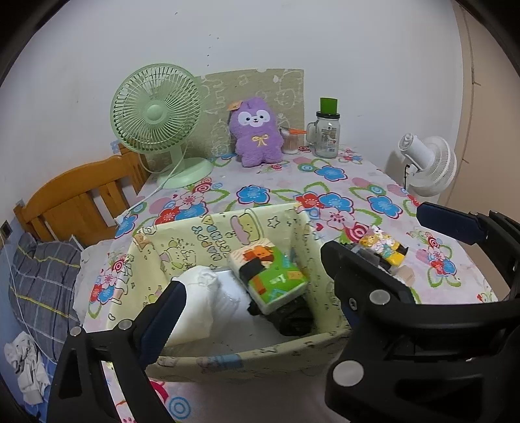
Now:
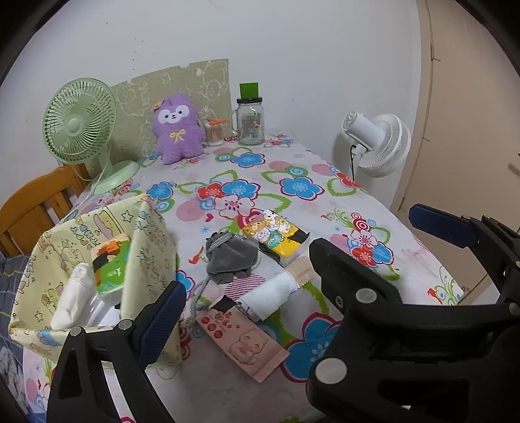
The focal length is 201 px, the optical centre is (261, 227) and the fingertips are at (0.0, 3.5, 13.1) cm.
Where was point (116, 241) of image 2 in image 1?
[263, 246]
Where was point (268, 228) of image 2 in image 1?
[380, 242]
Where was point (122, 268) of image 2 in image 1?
[285, 274]
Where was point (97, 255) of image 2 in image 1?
[245, 260]
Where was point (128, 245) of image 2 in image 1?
[282, 252]
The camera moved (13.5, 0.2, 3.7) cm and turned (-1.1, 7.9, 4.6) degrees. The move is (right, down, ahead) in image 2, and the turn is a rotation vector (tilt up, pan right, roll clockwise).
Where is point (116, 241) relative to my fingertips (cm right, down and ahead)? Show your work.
In image 1: (263, 246)
Lens distortion: too large to triangulate
Depth by eye ≈ 17.9 cm
Right of the camera ≈ -16.1 cm
Down from the camera ≈ 1.5 cm
Offset = (right, down, depth) - fingertips = (-16.1, 1.5, 17.9) - (0.0, 3.5, 13.1) = (-16.1, -2.0, 4.8) cm
If I closed now, would that point be between the fingertips? no
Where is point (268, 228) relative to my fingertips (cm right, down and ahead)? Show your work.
In image 1: (380, 242)
Lens distortion: too large to triangulate
Depth by eye ≈ 25.1 cm
Right of the camera = (x - centre x) · depth / focal length = (268 - 261) · 25.1 / 201 = 0.9 cm
Down from the camera = (y - centre y) · depth / focal length = (228 - 227) · 25.1 / 201 = 0.1 cm
Offset = (right, down, depth) - fingertips = (0.9, 0.1, 25.1) - (0.0, 3.5, 13.1) = (0.9, -3.4, 12.0) cm
If I closed now, would that point be between the fingertips? no
